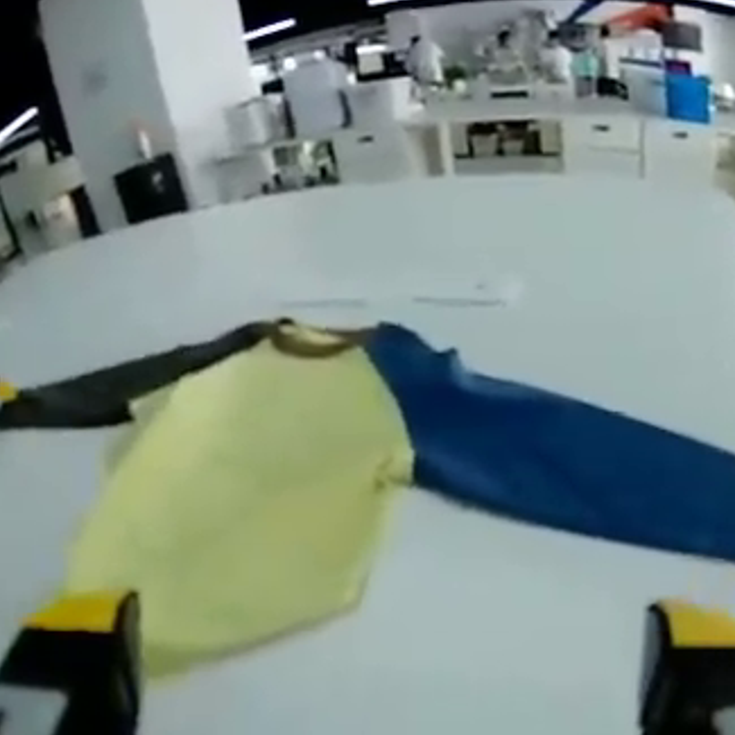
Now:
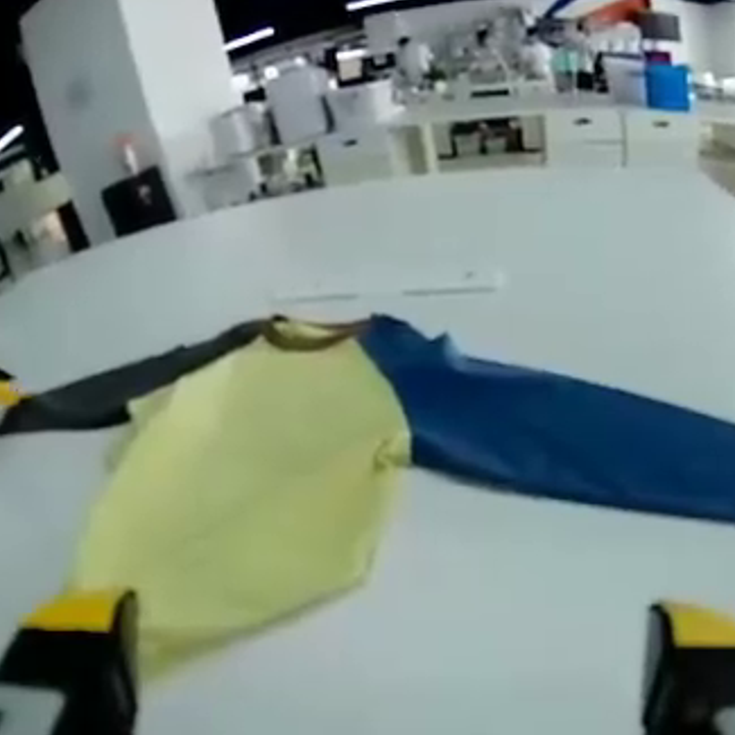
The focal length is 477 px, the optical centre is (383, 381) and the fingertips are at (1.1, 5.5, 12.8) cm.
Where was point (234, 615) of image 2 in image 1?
[224, 632]
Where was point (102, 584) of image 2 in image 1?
[99, 587]
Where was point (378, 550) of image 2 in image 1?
[374, 573]
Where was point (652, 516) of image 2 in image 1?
[654, 551]
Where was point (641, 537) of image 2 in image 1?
[642, 571]
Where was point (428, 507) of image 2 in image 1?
[428, 530]
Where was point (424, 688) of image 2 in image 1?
[414, 713]
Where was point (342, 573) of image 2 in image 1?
[336, 594]
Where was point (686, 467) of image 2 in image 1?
[689, 500]
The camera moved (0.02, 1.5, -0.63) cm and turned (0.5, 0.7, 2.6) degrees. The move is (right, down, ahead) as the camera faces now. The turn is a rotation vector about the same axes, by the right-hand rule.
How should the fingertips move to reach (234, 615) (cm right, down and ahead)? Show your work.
Match in image 1: (224, 632)
Lens distortion: too large to triangulate
Estimated depth ≈ 25.7 cm
Right of the camera ≈ -9.2 cm
Down from the camera ≈ 14.4 cm
Offset = (right, down, depth) - fingertips = (-9.2, 14.4, 25.7) - (1.1, 5.5, 12.8) = (-10.3, 8.9, 12.9) cm
Between the fingers? no
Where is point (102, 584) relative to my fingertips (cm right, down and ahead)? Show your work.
Match in image 1: (99, 587)
Lens distortion: too large to triangulate
Estimated depth ≈ 26.2 cm
Right of the camera ≈ -19.1 cm
Down from the camera ≈ 13.8 cm
Offset = (right, down, depth) - fingertips = (-19.1, 13.8, 26.2) - (1.1, 5.5, 12.8) = (-20.2, 8.3, 13.4) cm
Between the fingers? no
